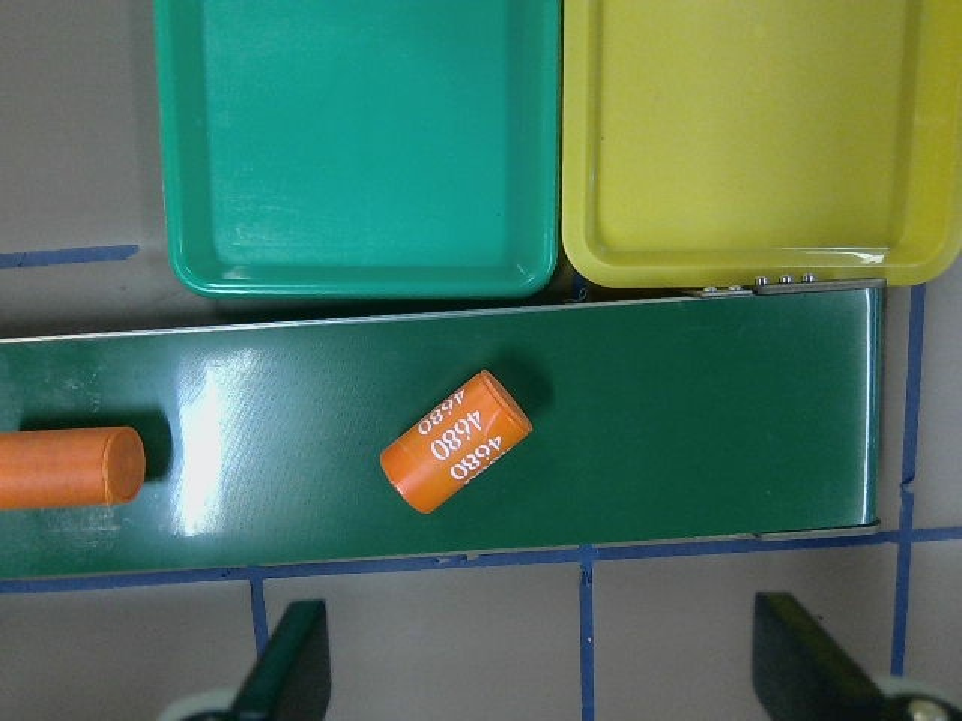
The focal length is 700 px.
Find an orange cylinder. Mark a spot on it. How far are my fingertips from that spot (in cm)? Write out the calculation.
Where the fingertips would meet: at (535, 612), depth ≈ 16.0 cm
Orange cylinder: at (478, 421), depth ≈ 39.6 cm
Ahead = object depth − fingertip depth = 39.6 − 16.0 = 23.6 cm
Right of the fingertips ≈ -1.5 cm
Down from the fingertips ≈ -2.3 cm
Straight-line distance = √(ahead² + right² + down²) = √(23.6² + (-1.5)² + (-2.3)²) = 23.8 cm
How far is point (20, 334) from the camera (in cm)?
48.4
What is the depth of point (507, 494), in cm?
43.5
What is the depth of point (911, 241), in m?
0.467
